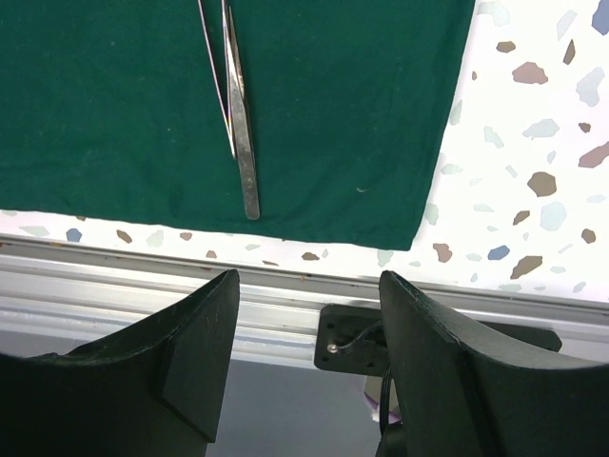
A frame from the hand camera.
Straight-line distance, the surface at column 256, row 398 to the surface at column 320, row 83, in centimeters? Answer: Close to 30.4 cm.
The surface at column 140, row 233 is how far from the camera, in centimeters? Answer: Around 29.1 cm.
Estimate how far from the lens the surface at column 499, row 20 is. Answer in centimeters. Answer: The surface at column 499, row 20 sits about 20.3 cm away.
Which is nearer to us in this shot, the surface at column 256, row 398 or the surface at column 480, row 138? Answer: The surface at column 480, row 138.
